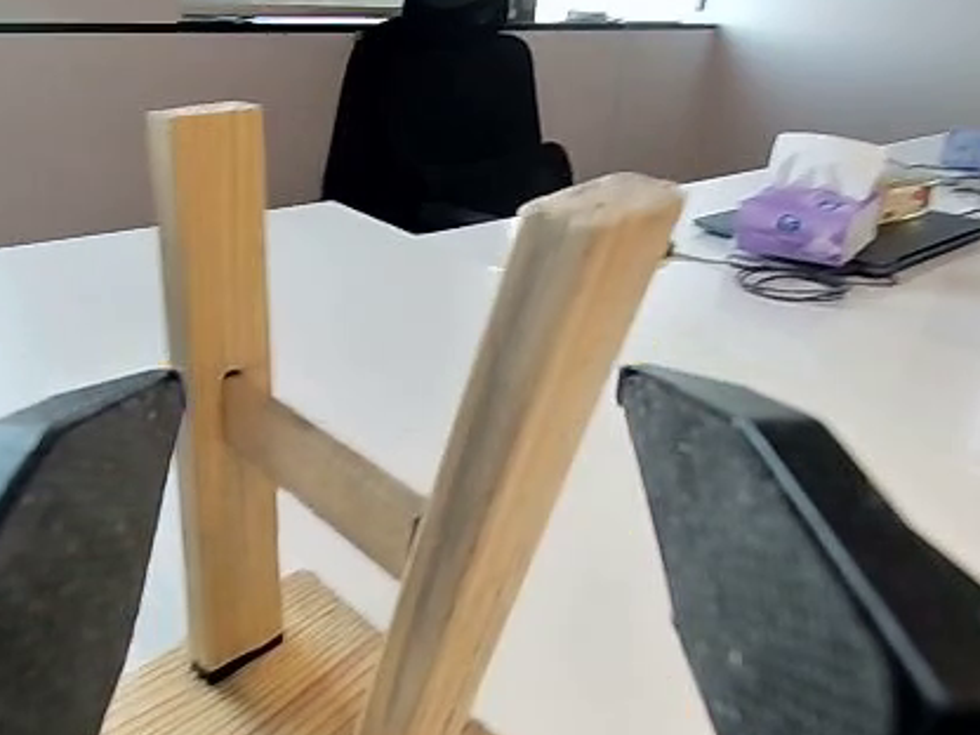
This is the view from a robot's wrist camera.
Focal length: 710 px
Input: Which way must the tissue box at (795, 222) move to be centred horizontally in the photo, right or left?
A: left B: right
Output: A
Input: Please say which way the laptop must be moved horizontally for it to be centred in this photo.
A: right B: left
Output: B
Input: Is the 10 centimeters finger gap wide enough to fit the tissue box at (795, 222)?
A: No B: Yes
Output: B
